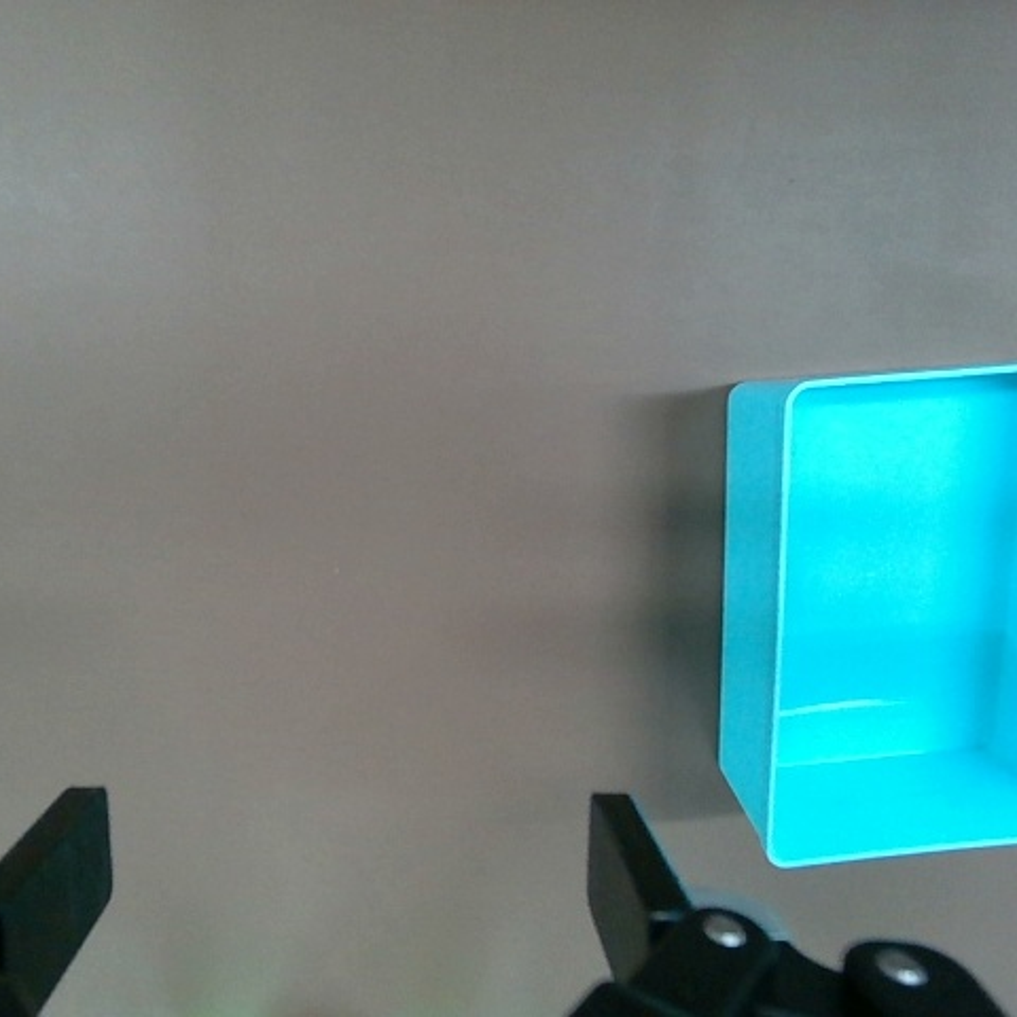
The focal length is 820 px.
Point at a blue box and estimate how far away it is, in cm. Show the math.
Position in the image: (903, 583)
Edges: (902, 373), (902, 852)
Span in pixels = 852 - 373 = 479 px
Physical span: about 32.4 cm
Depth = focal length * physical span / span in pixels = 820 * 32.4 / 479 = 55.5 cm
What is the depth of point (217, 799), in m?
0.619
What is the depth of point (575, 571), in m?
0.590
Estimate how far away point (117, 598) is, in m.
0.577
